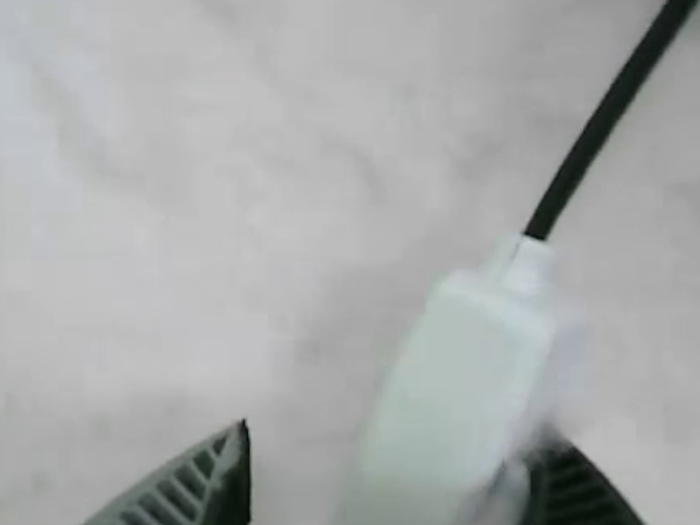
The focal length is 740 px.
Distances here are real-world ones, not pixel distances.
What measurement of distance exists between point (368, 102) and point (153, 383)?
0.062 metres

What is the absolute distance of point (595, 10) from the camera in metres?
0.112

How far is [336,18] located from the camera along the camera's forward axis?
114 mm

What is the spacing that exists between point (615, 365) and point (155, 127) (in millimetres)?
84

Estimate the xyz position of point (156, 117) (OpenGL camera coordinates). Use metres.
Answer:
(-0.031, 0.023, -0.119)

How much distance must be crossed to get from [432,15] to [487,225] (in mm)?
33

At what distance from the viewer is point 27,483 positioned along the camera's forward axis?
137 mm

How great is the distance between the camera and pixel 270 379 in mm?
129

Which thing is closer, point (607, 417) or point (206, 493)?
point (206, 493)

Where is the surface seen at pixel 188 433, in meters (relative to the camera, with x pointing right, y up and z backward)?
(-0.030, -0.031, -0.133)

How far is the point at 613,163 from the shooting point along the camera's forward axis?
0.117 meters

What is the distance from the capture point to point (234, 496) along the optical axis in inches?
4.34

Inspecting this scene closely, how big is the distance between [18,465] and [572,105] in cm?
11.6

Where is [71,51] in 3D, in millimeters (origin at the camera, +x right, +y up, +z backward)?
(-44, 33, -117)

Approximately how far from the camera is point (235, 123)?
119 millimetres

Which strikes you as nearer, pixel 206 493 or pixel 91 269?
pixel 206 493

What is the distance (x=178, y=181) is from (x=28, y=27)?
3.3 centimetres

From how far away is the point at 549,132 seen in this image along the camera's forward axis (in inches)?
4.58

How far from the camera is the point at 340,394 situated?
0.129 meters

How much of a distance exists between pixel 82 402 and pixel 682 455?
0.105m
